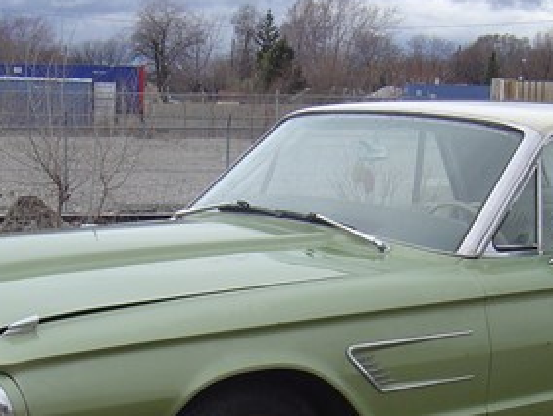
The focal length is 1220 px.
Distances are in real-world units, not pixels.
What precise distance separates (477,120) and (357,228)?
2.10ft

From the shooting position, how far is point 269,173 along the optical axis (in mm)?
5098

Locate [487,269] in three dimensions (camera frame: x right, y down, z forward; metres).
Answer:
(0.72, 0.21, 4.12)

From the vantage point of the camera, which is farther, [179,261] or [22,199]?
[22,199]

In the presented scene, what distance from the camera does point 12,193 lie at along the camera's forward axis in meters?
20.6

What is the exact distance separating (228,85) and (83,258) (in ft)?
238

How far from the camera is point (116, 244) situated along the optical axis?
4.26m

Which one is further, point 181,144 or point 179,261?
point 181,144

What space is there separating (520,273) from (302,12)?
7694cm

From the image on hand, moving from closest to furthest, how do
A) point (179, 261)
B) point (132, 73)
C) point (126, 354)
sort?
point (126, 354)
point (179, 261)
point (132, 73)

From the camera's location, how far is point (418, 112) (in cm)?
484

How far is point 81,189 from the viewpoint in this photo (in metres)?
17.9

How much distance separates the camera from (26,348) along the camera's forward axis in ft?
10.5

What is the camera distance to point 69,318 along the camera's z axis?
333 cm

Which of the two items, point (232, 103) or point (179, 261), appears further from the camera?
point (232, 103)

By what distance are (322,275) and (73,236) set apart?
1093mm

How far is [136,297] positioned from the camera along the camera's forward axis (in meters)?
3.50

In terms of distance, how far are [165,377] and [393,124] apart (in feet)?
6.04

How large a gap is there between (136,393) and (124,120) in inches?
1044

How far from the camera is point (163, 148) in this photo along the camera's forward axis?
37714 millimetres

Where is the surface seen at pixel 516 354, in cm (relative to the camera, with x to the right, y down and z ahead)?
(81, 49, 404)

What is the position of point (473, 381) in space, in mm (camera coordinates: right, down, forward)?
(644, 565, 3932)

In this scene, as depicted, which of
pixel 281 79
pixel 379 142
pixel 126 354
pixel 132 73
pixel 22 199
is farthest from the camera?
pixel 281 79
